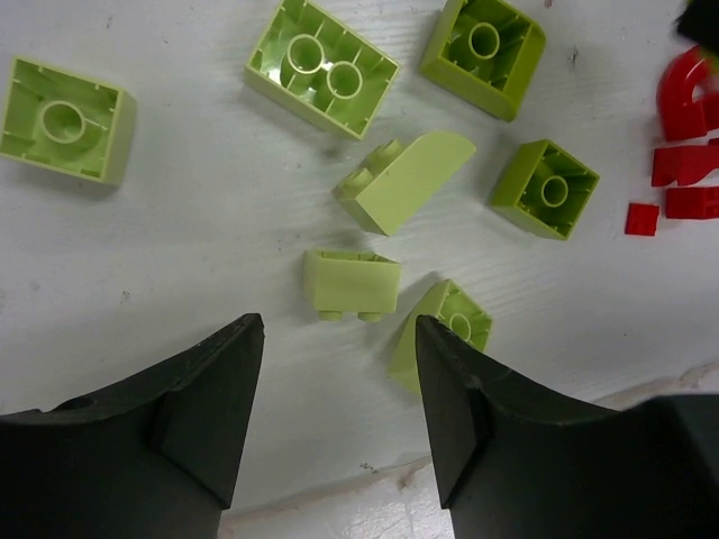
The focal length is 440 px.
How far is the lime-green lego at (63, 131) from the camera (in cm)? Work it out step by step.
True span ≈ 3.1 cm
Edge pixels: (54, 169), (79, 75)
Span in pixels = √((79 - 54)² + (169 - 75)²) = 97 px
Distance = focal length · true span / span in pixels = 440 · 3.1 / 97 = 14.1 cm
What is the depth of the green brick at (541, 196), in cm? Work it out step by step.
True span ≈ 3.6 cm
Edge pixels: (523, 228), (567, 153)
Span in pixels = √((567 - 523)² + (228 - 153)²) = 87 px
Distance = focal length · true span / span in pixels = 440 · 3.6 / 87 = 18.2 cm
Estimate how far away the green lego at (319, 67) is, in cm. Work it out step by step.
True span ≈ 4.6 cm
Edge pixels: (263, 34), (380, 103)
Span in pixels = √((380 - 263)² + (103 - 34)²) = 136 px
Distance = focal length · true span / span in pixels = 440 · 4.6 / 136 = 14.9 cm
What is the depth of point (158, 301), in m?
0.174
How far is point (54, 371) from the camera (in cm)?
16.8
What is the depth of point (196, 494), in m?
0.089
